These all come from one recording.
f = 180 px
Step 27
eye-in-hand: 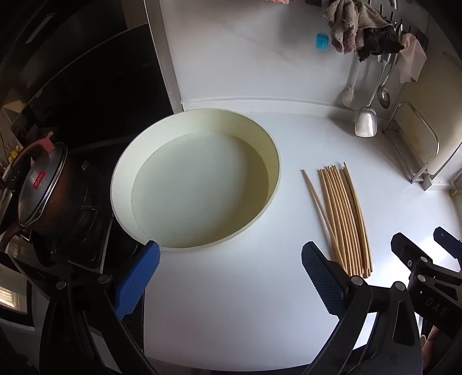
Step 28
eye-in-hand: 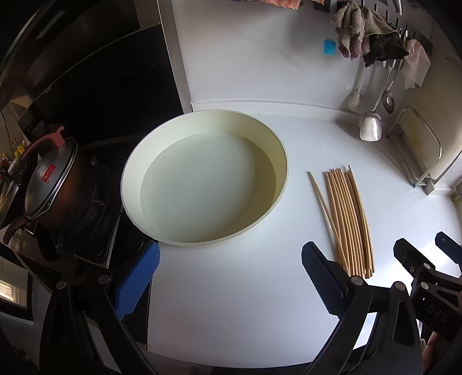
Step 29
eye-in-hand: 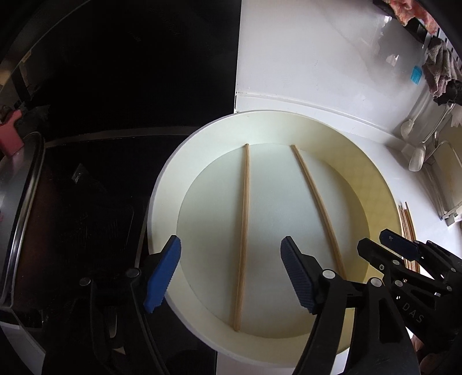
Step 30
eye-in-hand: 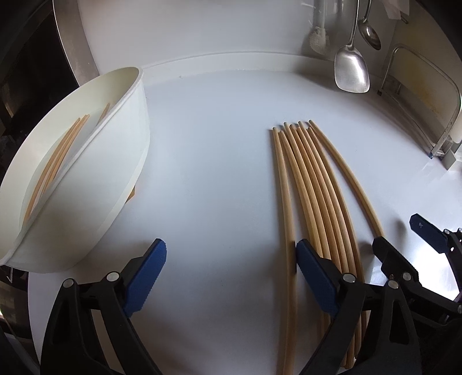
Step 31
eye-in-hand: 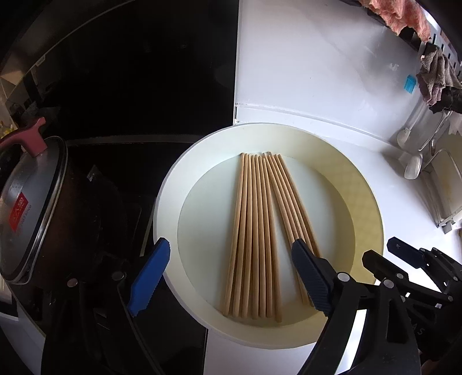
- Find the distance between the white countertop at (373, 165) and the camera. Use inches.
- 13.2 in.
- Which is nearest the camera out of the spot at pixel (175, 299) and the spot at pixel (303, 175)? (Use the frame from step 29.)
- The spot at pixel (175, 299).
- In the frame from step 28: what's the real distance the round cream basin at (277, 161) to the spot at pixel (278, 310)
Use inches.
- 9.8 in.
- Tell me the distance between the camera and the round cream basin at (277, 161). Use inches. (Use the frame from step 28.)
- 12.1 in.
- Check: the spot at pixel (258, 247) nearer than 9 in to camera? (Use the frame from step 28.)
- No.
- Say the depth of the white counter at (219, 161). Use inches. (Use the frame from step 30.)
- 6.4 in.
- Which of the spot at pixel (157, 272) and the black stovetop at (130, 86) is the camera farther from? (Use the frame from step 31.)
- The black stovetop at (130, 86).
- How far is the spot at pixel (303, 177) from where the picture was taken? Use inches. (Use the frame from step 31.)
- 10.5 in.
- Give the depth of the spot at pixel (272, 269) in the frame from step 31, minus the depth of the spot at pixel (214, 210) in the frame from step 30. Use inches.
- 2.2 in.
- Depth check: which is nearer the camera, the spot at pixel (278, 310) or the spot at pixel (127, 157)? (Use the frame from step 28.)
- The spot at pixel (278, 310).
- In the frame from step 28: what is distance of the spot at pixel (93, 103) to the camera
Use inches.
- 12.7 in.
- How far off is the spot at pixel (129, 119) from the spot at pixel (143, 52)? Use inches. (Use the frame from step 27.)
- 7.3 in.
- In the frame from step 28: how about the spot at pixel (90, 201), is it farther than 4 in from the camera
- Yes.
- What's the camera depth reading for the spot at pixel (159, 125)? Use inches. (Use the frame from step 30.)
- 7.9 in.
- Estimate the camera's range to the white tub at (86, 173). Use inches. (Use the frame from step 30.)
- 3.1 in.
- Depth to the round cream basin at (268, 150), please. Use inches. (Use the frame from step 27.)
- 11.7 in.
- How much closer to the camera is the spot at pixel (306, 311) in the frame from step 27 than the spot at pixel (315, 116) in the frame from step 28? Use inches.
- 9.3 in.
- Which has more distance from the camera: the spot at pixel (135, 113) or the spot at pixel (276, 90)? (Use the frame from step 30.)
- The spot at pixel (276, 90).
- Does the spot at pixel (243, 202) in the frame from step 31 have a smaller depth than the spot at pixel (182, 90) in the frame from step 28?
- Yes.
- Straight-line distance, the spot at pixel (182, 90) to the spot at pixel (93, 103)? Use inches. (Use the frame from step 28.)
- 10.2 in.
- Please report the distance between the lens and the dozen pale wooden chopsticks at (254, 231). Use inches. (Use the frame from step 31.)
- 8.5 in.
